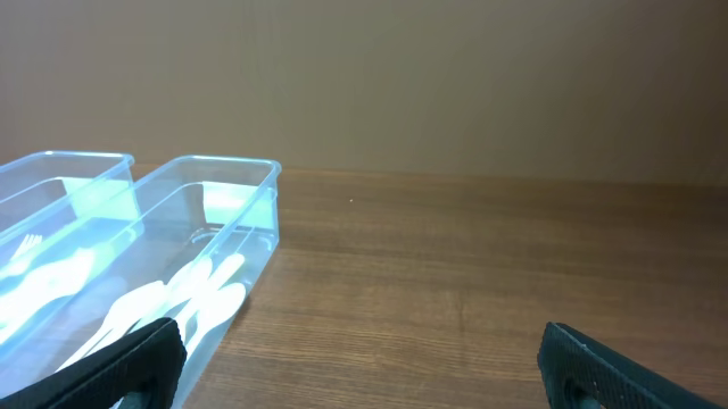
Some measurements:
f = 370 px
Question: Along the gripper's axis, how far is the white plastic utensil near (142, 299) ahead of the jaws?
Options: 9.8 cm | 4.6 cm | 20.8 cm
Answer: 20.8 cm

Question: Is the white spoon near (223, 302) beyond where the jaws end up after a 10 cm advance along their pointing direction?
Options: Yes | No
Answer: Yes

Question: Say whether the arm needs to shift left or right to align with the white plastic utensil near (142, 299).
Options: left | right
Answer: left

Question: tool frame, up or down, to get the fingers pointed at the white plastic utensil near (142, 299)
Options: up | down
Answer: down

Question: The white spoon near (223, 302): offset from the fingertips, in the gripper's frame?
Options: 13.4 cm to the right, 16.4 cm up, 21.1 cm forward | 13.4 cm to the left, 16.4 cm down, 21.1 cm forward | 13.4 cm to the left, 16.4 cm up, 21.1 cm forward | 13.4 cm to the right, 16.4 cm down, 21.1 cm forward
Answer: 13.4 cm to the left, 16.4 cm down, 21.1 cm forward

